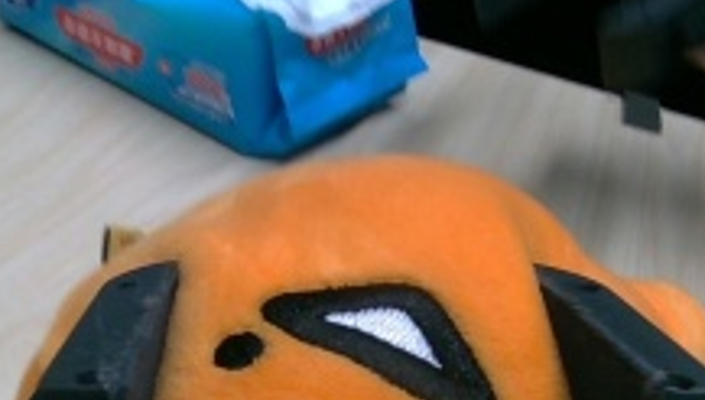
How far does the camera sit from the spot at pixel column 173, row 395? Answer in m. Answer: 0.070 meters
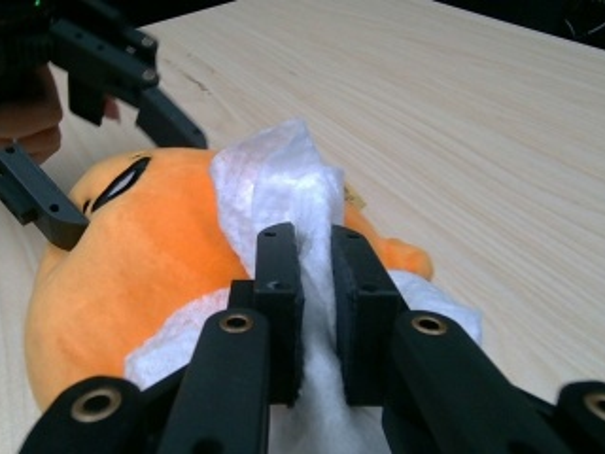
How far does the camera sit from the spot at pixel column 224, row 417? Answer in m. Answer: 0.049 meters
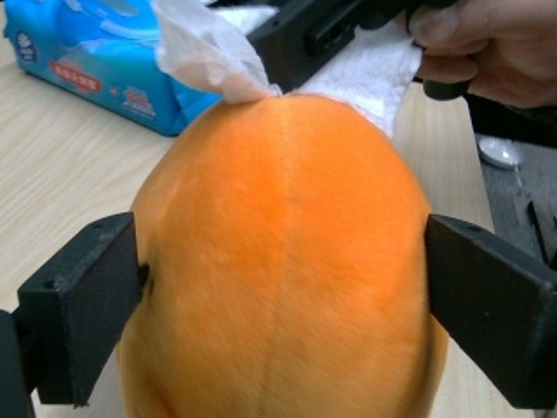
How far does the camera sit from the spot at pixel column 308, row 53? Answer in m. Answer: 0.125 meters
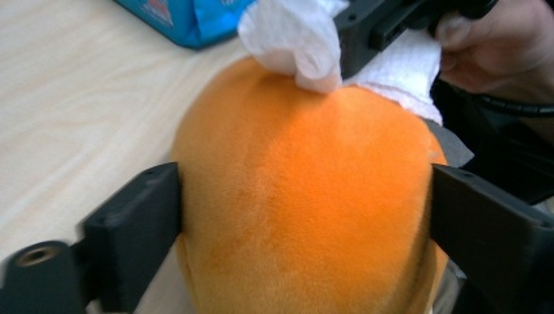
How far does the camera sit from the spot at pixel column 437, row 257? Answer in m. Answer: 0.089 meters
